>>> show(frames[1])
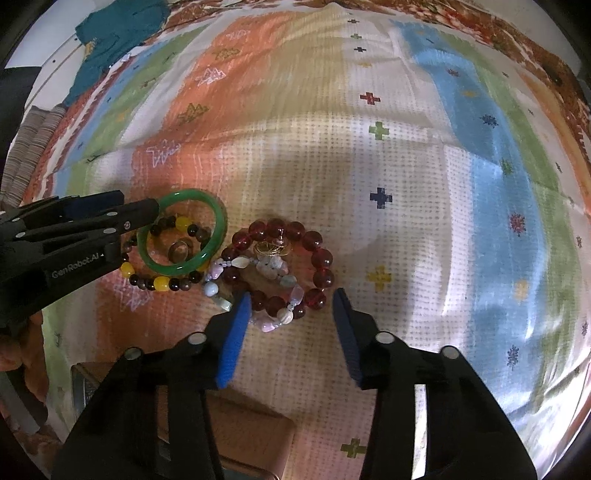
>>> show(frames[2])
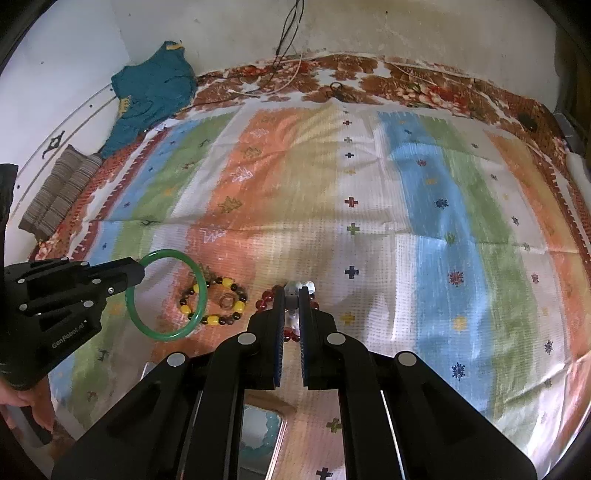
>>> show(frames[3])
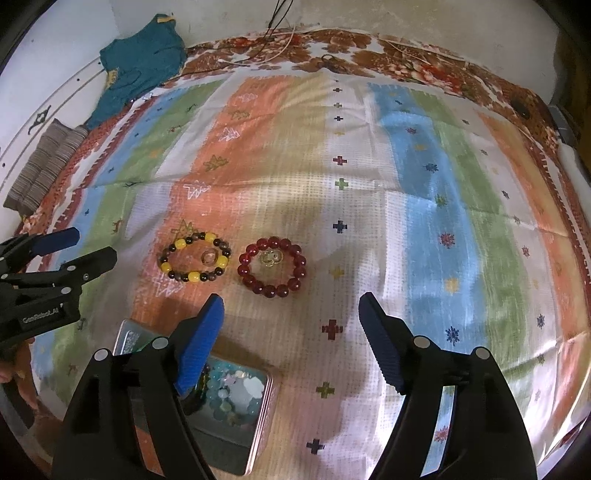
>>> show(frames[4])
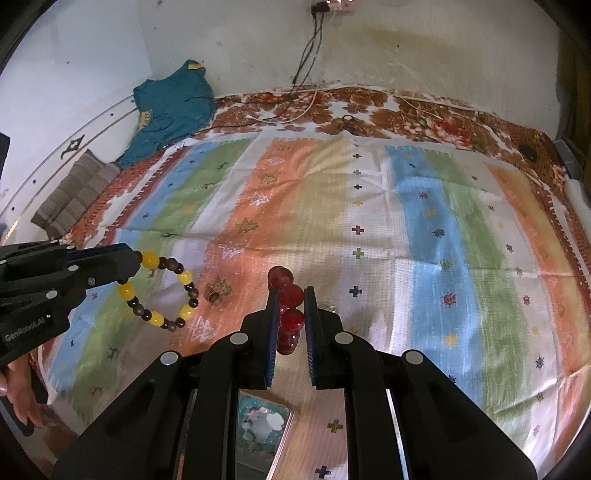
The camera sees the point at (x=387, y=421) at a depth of 4cm.
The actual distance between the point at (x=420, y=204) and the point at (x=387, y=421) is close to 42cm.
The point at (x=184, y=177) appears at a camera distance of 53cm.
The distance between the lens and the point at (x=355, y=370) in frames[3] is 17cm.
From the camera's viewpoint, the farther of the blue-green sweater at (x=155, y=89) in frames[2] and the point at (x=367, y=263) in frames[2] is the blue-green sweater at (x=155, y=89) in frames[2].
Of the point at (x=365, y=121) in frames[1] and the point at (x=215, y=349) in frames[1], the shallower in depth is the point at (x=215, y=349) in frames[1].
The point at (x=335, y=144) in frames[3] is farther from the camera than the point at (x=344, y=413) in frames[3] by 17cm.
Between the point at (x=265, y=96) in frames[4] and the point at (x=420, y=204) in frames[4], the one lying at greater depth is the point at (x=265, y=96) in frames[4].
